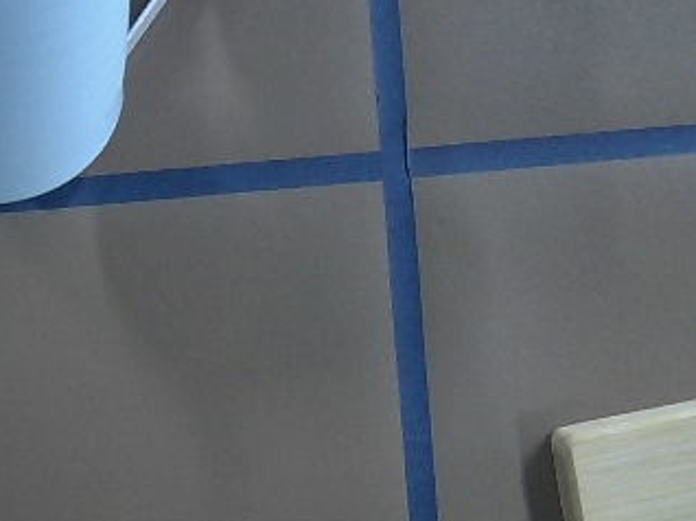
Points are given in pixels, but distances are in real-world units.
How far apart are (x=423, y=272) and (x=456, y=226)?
0.062 ft

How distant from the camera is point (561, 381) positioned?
0.35 meters

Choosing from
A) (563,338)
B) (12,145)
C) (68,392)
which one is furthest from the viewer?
(563,338)

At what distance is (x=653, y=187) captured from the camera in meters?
0.36

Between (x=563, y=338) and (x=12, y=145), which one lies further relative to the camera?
(x=563, y=338)

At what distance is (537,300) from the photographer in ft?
1.16

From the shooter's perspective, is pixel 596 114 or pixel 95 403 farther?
pixel 596 114

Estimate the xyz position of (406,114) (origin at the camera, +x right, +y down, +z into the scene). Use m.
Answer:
(0.019, -0.048, 0.350)

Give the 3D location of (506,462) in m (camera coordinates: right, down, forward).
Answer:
(0.054, 0.069, 0.350)

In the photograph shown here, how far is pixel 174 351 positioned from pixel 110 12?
0.15 m

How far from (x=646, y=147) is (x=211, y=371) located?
0.541ft

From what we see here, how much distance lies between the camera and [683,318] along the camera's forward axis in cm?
36.1

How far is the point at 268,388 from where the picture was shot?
340 millimetres

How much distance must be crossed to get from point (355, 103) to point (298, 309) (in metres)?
0.07

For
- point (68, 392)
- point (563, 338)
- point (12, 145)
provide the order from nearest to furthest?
point (12, 145), point (68, 392), point (563, 338)

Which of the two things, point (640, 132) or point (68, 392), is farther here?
point (640, 132)

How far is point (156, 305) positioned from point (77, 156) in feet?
0.35

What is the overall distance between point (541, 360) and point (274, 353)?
3.56 inches

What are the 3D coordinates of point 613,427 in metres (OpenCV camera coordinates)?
(0.087, 0.056, 0.346)

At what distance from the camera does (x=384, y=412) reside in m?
0.34

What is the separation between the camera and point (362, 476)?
13.51 inches

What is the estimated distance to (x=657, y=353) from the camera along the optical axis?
0.36m

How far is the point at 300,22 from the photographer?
0.35 meters
